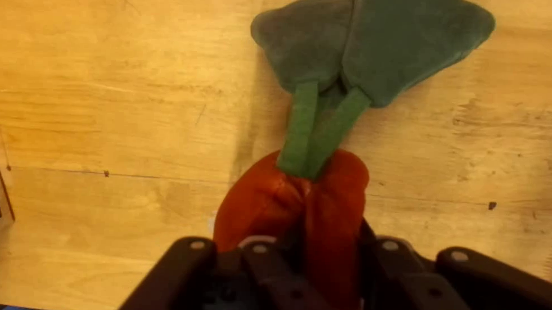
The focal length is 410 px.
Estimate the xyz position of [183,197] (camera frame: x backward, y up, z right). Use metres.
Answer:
(-0.325, -0.035, -0.074)

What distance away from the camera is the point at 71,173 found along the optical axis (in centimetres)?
32.9

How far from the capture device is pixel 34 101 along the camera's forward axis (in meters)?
0.311

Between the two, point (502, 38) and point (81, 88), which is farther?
point (81, 88)

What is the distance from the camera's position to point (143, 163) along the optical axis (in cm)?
31.8

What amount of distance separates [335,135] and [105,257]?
0.908 feet

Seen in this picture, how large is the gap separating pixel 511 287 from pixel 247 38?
21.9 cm

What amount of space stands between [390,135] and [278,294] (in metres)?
0.214

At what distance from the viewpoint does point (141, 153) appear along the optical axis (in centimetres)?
31.6

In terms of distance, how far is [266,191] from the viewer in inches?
6.14

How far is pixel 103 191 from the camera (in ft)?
1.088

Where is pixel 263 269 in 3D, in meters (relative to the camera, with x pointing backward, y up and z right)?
(-0.110, -0.031, -0.003)

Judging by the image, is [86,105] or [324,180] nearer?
[324,180]

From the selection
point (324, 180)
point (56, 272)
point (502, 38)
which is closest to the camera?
point (324, 180)

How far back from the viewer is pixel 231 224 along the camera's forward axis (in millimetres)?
155

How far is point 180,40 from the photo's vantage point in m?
0.284

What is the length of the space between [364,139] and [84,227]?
0.803 feet
